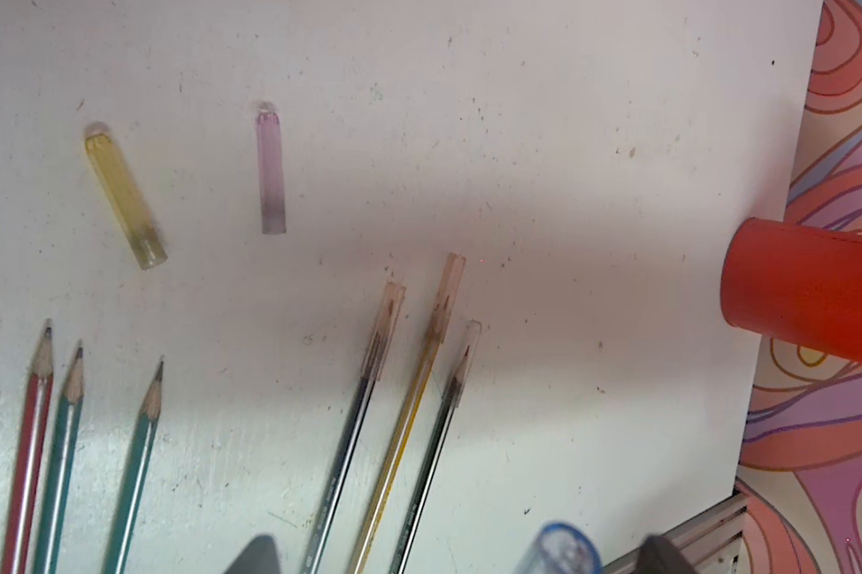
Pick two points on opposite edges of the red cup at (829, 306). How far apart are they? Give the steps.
Actual size ~ 9.7 cm
Edges: (822, 350), (843, 232)
Size in pixels = sqrt((843 - 822)**2 + (350 - 232)**2) = 120 px
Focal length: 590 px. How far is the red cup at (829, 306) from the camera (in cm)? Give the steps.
Depth = focal length * actual size / size in pixels = 590 * 9.7 / 120 = 47.7 cm
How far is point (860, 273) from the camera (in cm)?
48.7
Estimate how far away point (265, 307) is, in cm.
26.1
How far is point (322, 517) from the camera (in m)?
0.297
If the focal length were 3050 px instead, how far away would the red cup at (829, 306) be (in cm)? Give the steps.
Depth = focal length * actual size / size in pixels = 3050 * 9.7 / 120 = 246.5 cm
